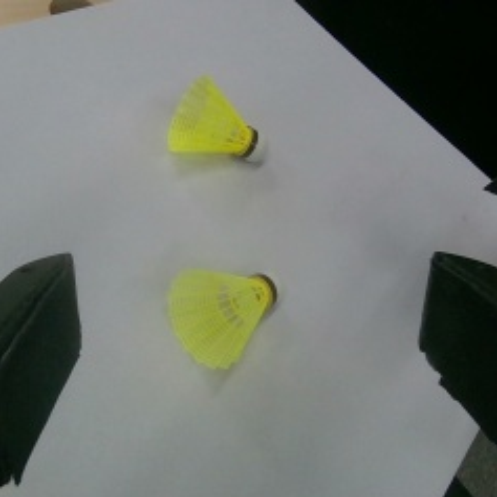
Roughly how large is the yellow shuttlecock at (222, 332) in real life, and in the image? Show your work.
Physical size ~ 6.1 cm
Edge pixels: (222, 273), (222, 368)
Size in the image = 368 - 273 = 95 px
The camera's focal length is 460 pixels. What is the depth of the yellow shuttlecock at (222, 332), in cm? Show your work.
Depth = focal length * physical size / size in the image = 460 * 6.1 / 95 = 29.5 cm
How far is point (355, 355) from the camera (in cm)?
34.2
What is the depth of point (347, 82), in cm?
50.2
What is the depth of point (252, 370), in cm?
31.1
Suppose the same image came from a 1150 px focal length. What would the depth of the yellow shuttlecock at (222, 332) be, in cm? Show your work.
Depth = focal length * physical size / size in the image = 1150 * 6.1 / 95 = 73.8 cm
